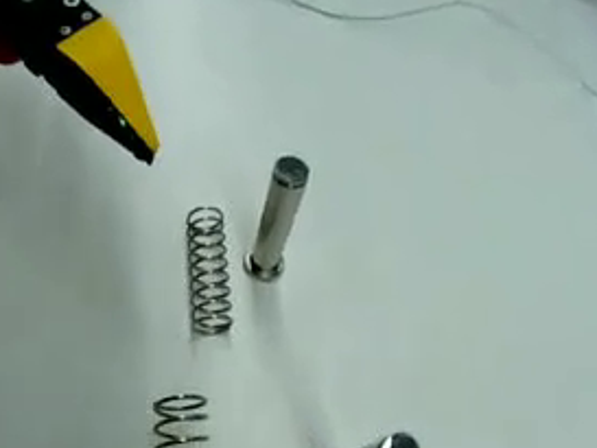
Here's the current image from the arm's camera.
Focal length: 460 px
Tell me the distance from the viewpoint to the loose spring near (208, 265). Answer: 7.3 in
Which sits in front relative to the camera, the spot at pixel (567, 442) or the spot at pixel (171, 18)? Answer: The spot at pixel (567, 442)
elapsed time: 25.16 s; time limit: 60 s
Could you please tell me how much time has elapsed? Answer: The elapsed time is 25.16 s.
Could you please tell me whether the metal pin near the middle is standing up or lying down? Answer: The metal pin is standing upright.
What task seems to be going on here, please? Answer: A gripper seems to be handling small metal parts on a pale surface, perhaps for sorting or assembly.
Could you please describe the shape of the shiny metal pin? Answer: Cylindrical, with a wider flanged base
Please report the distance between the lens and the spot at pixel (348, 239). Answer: 8.3 in
